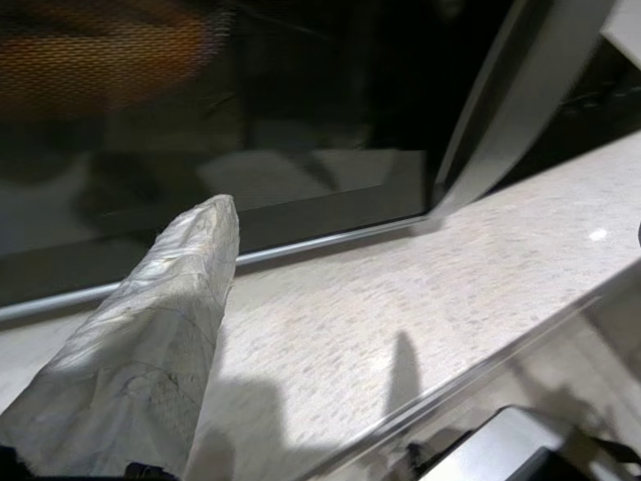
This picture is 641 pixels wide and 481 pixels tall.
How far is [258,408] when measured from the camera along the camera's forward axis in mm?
295

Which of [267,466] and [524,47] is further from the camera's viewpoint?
[267,466]

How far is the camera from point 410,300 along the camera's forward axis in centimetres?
34.2

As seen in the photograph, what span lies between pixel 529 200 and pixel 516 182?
19 mm

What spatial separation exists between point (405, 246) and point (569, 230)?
5.37 inches

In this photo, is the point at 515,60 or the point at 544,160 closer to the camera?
the point at 515,60

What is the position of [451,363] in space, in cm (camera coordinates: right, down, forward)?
(8.1, 7.6, 32.2)

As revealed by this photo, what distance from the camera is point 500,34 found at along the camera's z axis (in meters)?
0.196

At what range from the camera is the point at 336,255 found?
0.353 m

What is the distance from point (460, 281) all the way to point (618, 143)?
0.760 feet

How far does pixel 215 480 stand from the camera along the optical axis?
273mm

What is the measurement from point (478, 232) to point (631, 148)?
0.651 feet

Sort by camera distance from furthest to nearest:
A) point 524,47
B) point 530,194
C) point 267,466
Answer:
point 530,194 → point 267,466 → point 524,47

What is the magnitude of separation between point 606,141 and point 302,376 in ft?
1.134

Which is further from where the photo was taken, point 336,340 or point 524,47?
point 336,340

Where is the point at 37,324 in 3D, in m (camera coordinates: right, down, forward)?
(-0.148, 0.045, 0.305)

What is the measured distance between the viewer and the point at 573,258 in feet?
1.238

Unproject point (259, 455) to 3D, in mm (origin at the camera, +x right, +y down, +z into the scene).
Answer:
(-30, 111, 282)

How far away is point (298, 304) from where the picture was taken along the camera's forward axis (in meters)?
0.331

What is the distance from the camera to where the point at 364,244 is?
36.1 cm

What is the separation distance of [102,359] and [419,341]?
0.265m

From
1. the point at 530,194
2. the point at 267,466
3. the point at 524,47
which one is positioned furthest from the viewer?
the point at 530,194

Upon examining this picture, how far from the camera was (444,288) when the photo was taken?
34.9 cm
